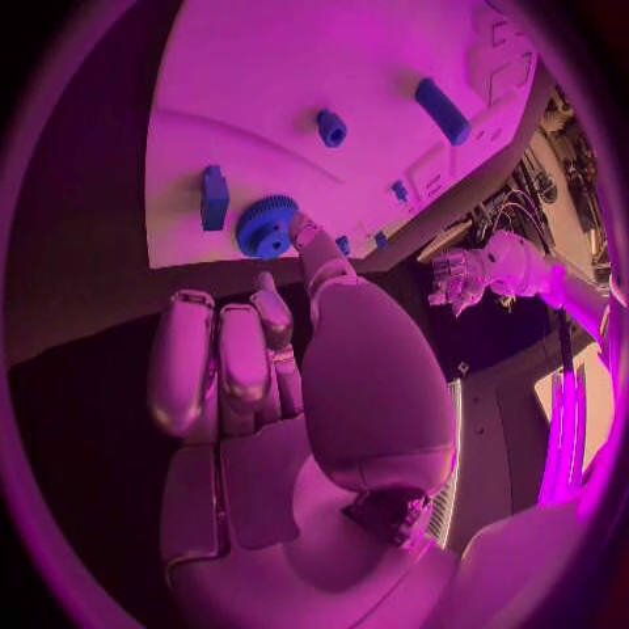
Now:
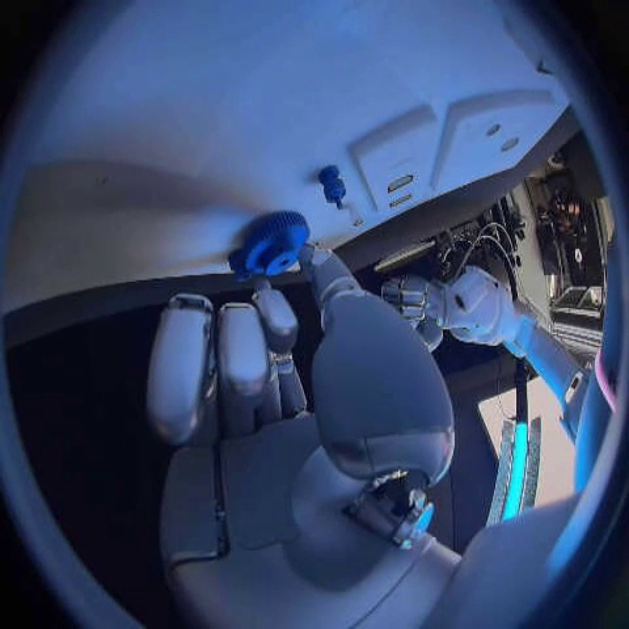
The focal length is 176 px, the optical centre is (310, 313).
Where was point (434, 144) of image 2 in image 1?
[448, 156]
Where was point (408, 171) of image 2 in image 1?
[436, 173]
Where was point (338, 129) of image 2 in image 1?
[404, 164]
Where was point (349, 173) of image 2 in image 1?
[406, 183]
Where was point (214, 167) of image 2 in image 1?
[356, 186]
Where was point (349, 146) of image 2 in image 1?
[407, 170]
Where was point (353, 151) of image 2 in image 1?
[409, 172]
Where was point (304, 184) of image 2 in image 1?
[386, 192]
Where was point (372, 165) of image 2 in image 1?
[419, 177]
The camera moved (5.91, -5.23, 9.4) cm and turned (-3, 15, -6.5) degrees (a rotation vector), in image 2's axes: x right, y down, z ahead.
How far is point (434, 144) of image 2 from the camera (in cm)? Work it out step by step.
In image 1: (448, 156)
Lens distortion: too large to triangulate
Depth: about 8.1 cm
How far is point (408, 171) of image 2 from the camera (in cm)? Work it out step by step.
In image 1: (436, 173)
Lens distortion: too large to triangulate
Depth: about 10.4 cm
